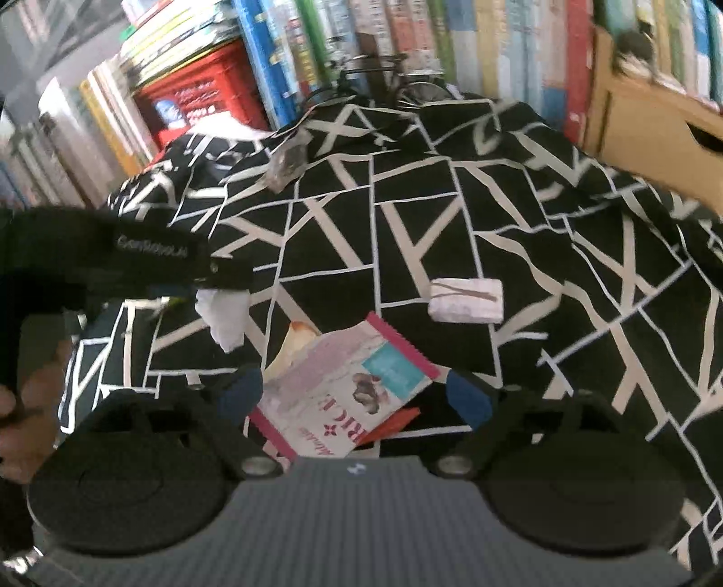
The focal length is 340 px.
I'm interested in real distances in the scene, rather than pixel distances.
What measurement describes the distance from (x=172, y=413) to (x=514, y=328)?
17.4cm

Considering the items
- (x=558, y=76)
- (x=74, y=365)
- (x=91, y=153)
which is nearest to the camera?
(x=558, y=76)

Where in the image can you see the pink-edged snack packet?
(348, 383)

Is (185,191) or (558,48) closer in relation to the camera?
(558,48)

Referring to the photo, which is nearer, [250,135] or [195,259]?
[195,259]

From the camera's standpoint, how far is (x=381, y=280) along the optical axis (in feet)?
0.732

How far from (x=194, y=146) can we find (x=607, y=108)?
0.435m

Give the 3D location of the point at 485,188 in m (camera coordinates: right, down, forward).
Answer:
(0.103, -0.081, 0.252)

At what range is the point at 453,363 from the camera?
0.582 ft

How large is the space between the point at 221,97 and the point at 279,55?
101 millimetres

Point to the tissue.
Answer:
(223, 319)

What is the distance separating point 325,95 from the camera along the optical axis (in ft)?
1.035

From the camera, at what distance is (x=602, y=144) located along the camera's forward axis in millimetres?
224

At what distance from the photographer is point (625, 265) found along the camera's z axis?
0.183 metres

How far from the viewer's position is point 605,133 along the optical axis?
0.214 m

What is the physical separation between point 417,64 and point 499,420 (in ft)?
1.090

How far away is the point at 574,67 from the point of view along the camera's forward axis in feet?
0.651

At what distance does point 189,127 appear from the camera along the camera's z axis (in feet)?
1.368

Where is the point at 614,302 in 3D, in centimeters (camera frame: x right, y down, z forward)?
(16.5, 0.9, 17.2)
